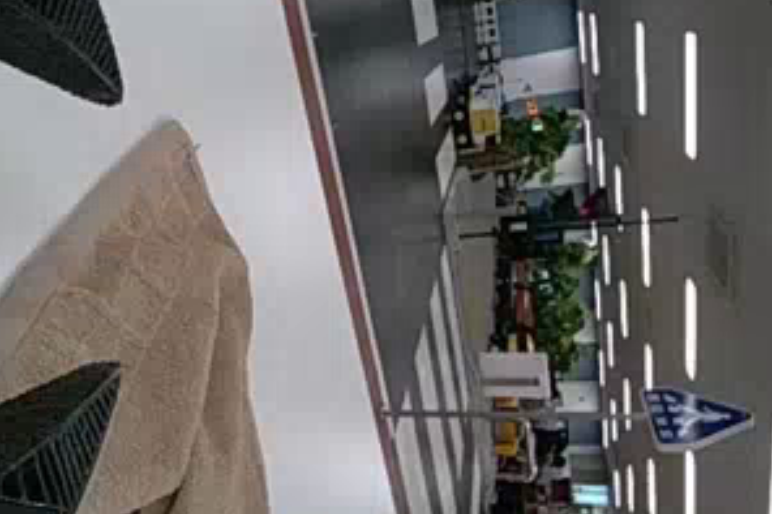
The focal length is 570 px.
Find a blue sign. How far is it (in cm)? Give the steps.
Location: (692, 421)
Edge pixels: (649, 422), (736, 407)
Size in pixels = sqrt((736 - 649)^2 + (422 - 407)^2) = 88 px
True size: about 47.5 cm
Depth = focal length * true size / size in pixels = 570 * 47.5 / 88 = 307.7 cm
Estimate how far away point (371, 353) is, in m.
3.509
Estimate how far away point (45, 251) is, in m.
0.269
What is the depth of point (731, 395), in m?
5.313
